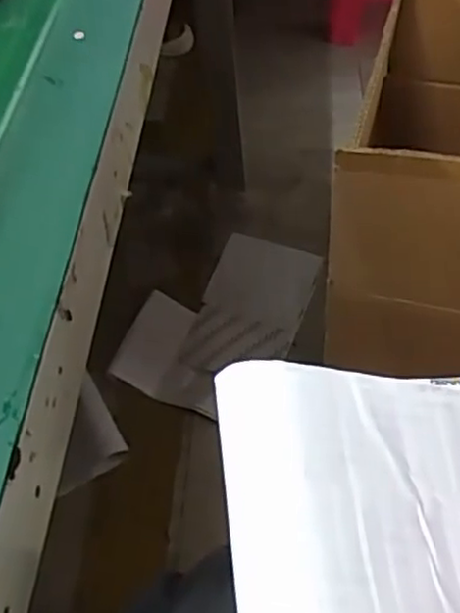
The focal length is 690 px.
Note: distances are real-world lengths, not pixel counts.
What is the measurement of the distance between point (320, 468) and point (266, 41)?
56.85 inches

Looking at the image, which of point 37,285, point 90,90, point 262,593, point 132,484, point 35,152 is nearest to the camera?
point 262,593

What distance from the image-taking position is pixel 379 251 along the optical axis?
2.088ft

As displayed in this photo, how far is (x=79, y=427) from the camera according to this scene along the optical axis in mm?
1020

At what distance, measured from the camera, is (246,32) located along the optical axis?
4.875 ft

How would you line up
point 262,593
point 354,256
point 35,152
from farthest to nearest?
point 354,256
point 35,152
point 262,593

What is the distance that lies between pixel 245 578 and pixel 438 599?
65 mm

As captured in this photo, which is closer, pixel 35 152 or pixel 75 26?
pixel 35 152

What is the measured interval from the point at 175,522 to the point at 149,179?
0.596 m

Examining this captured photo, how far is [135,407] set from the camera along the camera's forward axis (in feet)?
3.481

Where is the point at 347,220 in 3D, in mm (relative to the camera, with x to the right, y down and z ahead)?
(106, -78, 616)

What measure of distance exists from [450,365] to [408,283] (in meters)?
0.112

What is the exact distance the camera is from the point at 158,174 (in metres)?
1.235

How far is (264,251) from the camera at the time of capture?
1182 mm

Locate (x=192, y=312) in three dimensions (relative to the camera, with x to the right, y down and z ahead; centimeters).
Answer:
(-6.3, 0.9, 116.4)

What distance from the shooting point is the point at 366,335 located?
71.9cm

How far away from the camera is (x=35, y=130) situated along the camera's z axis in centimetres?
33.8

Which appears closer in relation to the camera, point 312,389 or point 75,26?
point 312,389

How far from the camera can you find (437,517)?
0.246 meters

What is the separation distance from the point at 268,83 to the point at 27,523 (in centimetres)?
141.4

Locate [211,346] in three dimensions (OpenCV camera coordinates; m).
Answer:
(-0.030, 0.064, 1.125)

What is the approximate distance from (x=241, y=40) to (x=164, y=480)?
973 mm

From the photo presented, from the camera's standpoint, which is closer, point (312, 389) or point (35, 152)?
point (312, 389)
